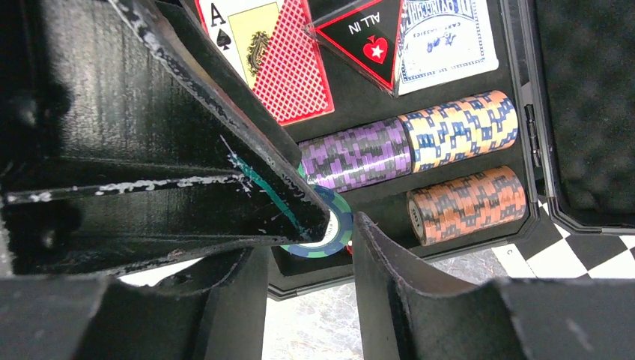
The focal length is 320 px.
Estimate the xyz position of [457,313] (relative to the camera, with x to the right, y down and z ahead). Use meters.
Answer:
(0.019, 0.018, 0.043)

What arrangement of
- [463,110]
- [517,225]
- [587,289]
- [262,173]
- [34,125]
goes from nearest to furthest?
[587,289] → [34,125] → [262,173] → [463,110] → [517,225]

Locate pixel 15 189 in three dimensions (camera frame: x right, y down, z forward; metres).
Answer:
(-0.058, 0.002, 0.062)

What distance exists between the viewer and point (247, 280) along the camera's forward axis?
0.085 meters

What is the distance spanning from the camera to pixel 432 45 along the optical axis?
20.0 cm

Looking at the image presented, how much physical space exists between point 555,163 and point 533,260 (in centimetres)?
10.8

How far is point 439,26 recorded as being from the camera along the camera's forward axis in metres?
0.198

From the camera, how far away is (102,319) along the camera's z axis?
33mm

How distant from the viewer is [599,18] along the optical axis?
19.2 cm

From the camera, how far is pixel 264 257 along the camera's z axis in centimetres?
10.9

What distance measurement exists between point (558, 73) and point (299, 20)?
0.558ft

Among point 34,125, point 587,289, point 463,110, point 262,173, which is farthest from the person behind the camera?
point 463,110

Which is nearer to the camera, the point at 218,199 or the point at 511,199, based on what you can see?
the point at 218,199

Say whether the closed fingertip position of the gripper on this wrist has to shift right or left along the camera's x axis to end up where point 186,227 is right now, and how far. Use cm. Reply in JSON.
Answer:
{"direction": "left", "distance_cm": 3.5}

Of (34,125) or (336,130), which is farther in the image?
(336,130)

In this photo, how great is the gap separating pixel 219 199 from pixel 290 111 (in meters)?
0.126

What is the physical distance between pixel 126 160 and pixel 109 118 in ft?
0.034

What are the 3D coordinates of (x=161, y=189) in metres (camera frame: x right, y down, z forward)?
(-0.037, 0.002, 0.077)

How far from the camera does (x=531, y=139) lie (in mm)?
216

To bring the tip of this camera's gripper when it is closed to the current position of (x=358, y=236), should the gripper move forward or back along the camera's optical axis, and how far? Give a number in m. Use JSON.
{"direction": "back", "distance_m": 0.033}

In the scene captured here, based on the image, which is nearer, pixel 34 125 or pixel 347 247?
pixel 34 125

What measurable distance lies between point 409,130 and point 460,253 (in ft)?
0.324

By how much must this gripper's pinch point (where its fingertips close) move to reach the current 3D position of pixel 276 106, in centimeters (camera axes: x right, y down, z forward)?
(-2.3, -6.4, 5.5)

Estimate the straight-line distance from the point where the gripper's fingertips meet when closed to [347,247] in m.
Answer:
0.102

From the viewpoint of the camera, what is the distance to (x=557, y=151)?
221mm

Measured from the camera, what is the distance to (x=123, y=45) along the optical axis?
65 millimetres

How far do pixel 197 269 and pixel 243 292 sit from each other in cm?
1.4
